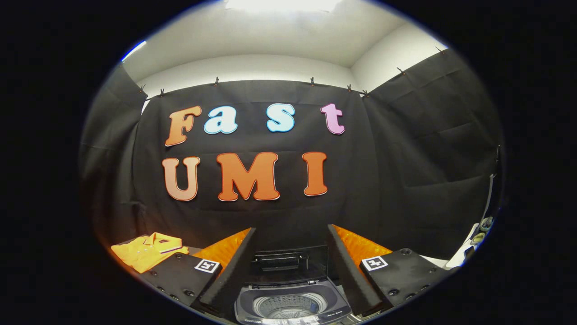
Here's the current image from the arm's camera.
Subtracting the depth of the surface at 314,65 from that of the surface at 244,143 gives -77.5 centimetres.
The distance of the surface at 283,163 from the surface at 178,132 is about 80.3 centimetres.
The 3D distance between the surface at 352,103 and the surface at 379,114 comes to 27.5 centimetres.
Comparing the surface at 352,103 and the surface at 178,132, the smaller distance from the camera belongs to the surface at 178,132.
